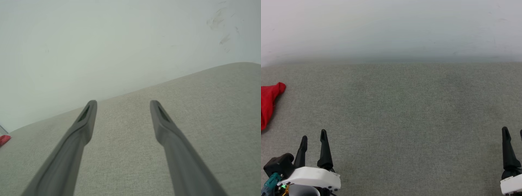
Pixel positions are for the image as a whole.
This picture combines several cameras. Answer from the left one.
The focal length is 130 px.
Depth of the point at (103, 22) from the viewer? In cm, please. about 53.0 centimeters
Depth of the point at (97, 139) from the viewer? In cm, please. about 31.1 centimeters
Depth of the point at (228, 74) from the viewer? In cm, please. about 37.8 centimeters
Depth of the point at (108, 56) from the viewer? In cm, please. about 59.8 centimeters
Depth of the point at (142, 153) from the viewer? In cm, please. about 24.3 centimeters
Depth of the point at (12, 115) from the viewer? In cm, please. about 78.9 centimeters
